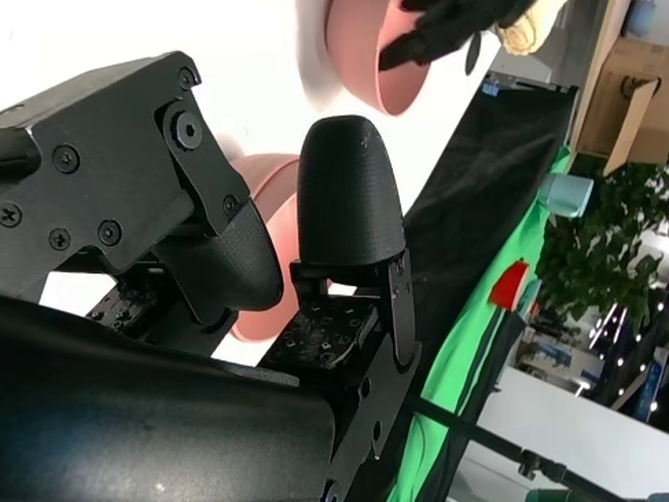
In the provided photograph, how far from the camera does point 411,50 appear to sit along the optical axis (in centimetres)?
38.9

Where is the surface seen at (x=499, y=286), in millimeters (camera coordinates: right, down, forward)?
(273, 59, 890)

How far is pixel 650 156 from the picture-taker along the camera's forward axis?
1722 mm

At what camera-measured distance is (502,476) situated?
7.234 ft

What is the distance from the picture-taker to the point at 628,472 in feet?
5.913

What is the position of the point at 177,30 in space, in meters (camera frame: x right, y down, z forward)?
(-0.078, -0.109, 0.275)

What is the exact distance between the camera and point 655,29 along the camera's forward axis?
1.626 meters

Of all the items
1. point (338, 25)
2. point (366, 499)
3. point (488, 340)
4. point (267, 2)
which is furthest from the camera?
point (488, 340)

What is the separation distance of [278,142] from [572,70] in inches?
56.98

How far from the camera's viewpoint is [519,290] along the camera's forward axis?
89.7cm

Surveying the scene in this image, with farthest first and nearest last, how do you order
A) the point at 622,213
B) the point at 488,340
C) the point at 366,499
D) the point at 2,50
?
1. the point at 622,213
2. the point at 488,340
3. the point at 366,499
4. the point at 2,50

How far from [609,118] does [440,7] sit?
1469 millimetres

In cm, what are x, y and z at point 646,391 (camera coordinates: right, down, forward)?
(250.5, 112.5, 421.5)

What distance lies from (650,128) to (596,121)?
186 mm

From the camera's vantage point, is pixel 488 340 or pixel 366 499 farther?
pixel 488 340

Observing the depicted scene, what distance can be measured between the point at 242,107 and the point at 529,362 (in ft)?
14.253

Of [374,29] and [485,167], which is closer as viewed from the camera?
[374,29]

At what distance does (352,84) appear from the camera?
40.5 cm

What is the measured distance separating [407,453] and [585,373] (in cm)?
395.6

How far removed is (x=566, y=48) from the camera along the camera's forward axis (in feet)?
5.033

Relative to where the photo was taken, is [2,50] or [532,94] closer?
[2,50]

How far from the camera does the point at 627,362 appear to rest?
4294 millimetres

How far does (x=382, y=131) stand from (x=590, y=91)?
1.258m
